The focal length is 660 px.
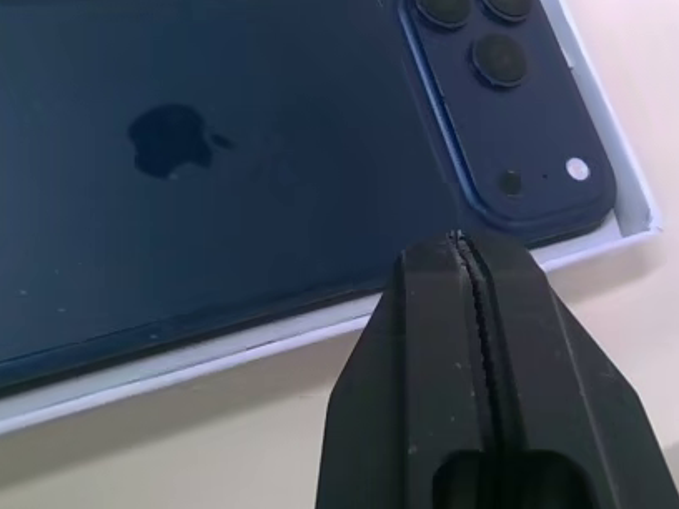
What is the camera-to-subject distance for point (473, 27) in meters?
0.179

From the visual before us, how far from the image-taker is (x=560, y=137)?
17.5cm

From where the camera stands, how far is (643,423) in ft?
0.209

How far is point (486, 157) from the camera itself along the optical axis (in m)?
0.168

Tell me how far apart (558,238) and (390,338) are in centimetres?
11.5

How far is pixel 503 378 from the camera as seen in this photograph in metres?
0.064

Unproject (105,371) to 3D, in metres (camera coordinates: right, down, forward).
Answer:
(-0.045, 0.023, 0.133)

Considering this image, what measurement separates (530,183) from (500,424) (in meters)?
0.118

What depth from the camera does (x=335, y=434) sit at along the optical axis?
0.065 m

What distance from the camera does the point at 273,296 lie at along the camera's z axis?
0.461ft

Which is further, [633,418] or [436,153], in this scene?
[436,153]

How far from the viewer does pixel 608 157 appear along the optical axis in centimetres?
18.4

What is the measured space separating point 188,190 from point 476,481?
10.1cm

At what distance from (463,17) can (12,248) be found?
12.6cm

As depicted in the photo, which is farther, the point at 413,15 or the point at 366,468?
the point at 413,15

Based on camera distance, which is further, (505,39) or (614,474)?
(505,39)

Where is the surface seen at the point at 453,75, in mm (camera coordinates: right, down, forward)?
(31, -48, 173)

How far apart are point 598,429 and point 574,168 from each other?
0.413 ft

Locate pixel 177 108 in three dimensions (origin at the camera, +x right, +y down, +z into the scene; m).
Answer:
(-0.037, -0.033, 0.150)

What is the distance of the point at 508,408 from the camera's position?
6.2 centimetres
